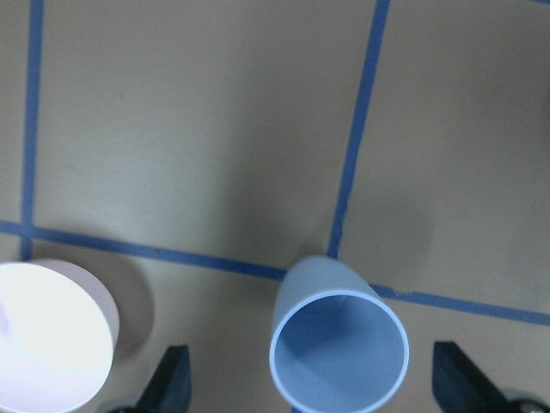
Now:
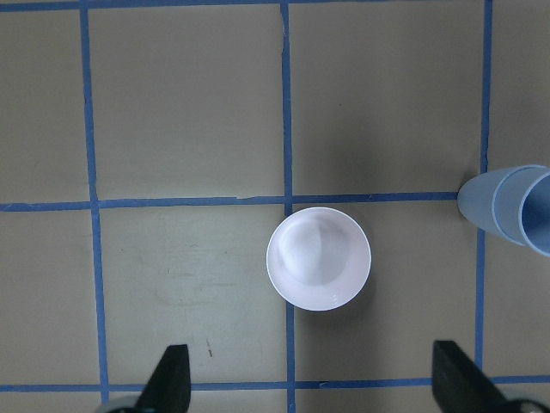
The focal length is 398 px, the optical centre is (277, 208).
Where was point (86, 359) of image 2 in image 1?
out of view
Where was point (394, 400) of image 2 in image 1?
out of view
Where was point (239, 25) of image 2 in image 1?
out of view
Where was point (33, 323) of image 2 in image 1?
out of view
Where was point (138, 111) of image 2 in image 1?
out of view
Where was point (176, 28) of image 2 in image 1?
out of view
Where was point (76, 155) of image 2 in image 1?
out of view
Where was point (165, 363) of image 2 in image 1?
on the gripper
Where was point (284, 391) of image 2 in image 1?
out of view
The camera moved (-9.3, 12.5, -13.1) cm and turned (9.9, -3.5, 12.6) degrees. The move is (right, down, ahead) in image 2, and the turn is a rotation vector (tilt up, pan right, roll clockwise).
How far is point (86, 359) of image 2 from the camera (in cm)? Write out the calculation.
Same point in image 1: out of view, so can't triangulate
Depth ≈ 50.6 cm
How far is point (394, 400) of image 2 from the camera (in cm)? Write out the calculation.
Same point in image 1: out of view, so can't triangulate
Depth ≈ 50.9 cm
